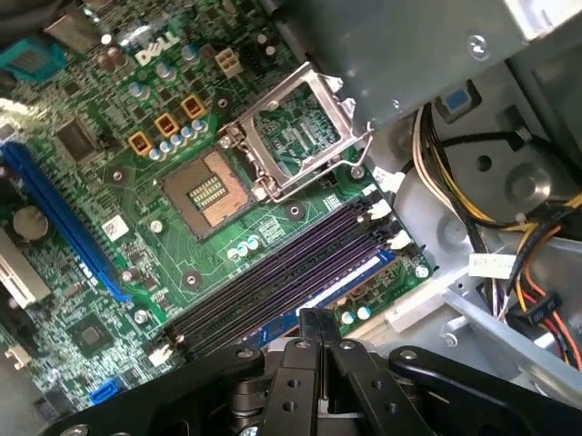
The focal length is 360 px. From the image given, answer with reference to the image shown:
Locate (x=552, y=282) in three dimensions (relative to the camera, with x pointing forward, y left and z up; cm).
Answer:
(19.4, -14.2, -3.3)

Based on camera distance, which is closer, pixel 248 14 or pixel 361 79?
pixel 361 79

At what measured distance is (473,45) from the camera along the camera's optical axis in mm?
83

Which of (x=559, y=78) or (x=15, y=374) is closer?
(x=559, y=78)

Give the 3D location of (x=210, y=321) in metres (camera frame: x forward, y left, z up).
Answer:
(0.213, 0.048, -0.059)

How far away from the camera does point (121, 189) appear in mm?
210

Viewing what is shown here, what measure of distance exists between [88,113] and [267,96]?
10.6cm

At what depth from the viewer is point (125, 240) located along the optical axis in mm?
213

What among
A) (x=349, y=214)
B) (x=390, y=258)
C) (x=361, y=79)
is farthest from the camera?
(x=349, y=214)

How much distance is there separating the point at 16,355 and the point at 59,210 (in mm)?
96

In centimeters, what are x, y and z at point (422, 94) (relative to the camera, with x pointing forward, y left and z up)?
(11.9, -4.3, 4.2)

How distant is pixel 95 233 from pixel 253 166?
103mm

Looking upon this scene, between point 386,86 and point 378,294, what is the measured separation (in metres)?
0.127

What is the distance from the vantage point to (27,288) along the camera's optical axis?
20.1 cm

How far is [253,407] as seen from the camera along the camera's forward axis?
0.105 meters

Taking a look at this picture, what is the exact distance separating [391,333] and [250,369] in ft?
0.511

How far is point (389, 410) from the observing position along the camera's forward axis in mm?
80

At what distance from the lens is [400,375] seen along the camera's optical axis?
0.343 feet

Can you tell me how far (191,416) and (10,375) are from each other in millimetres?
192

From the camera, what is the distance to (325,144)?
21.0cm

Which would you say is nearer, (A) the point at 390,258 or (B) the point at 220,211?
(A) the point at 390,258

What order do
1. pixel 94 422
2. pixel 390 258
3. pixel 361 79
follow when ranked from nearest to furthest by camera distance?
pixel 94 422 → pixel 361 79 → pixel 390 258

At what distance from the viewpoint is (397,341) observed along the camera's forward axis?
0.236 m
